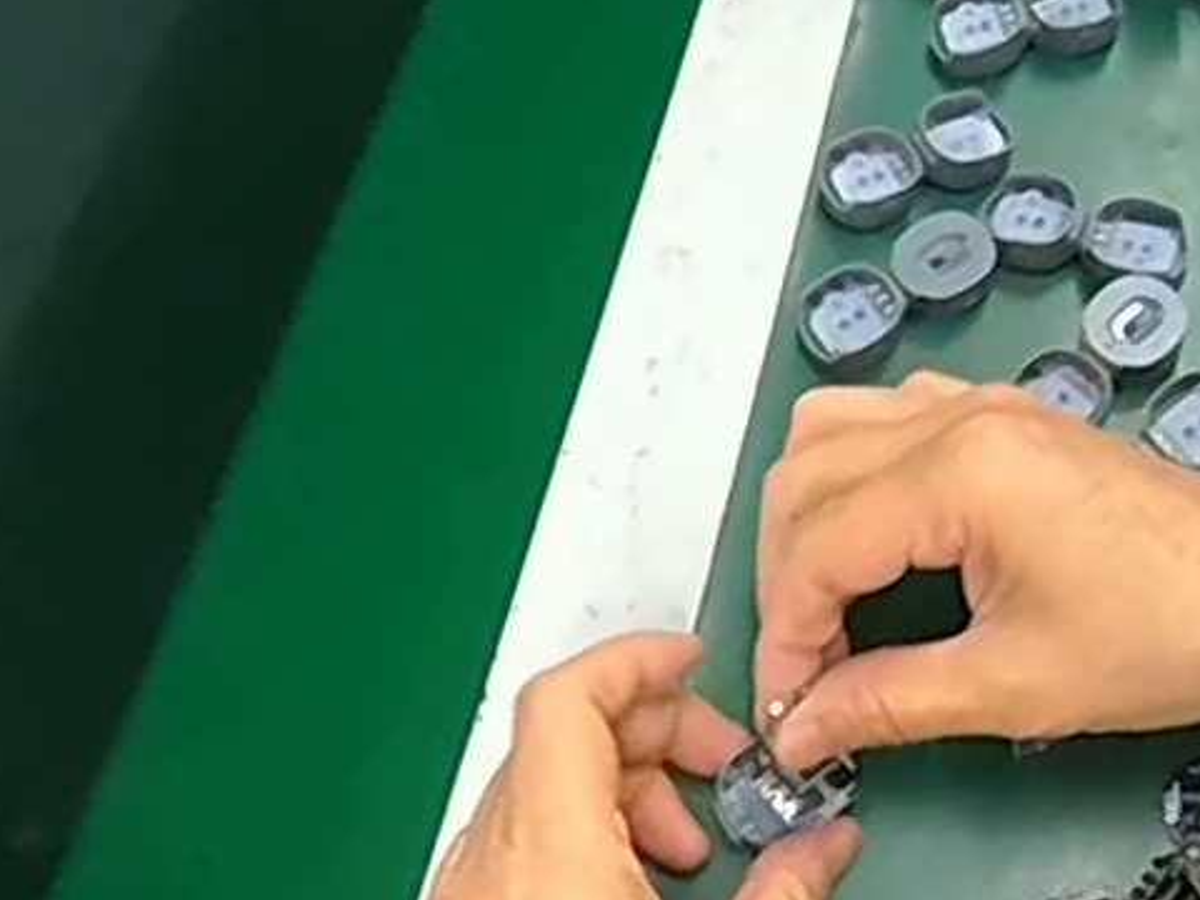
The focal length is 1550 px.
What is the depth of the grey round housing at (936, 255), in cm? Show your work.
Opposite edges: (888, 261), (997, 261)
Real size ~ 3.0 cm
Size in pixels = 997 - 888 = 109 px
Depth = focal length * real size / size in pixels = 1550 * 3.0 / 109 = 42.7 cm
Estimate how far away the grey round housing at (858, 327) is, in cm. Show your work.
Opposite edges: (853, 262), (852, 376)
Real size ~ 3.2 cm
Size in pixels = sqrt((853 - 852)**2 + (376 - 262)**2) = 114 px
Depth = focal length * real size / size in pixels = 1550 * 3.2 / 114 = 43.5 cm
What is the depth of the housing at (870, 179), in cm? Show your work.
Opposite edges: (816, 177), (924, 177)
Real size ~ 3.2 cm
Size in pixels = 924 - 816 = 108 px
Depth = focal length * real size / size in pixels = 1550 * 3.2 / 108 = 45.9 cm
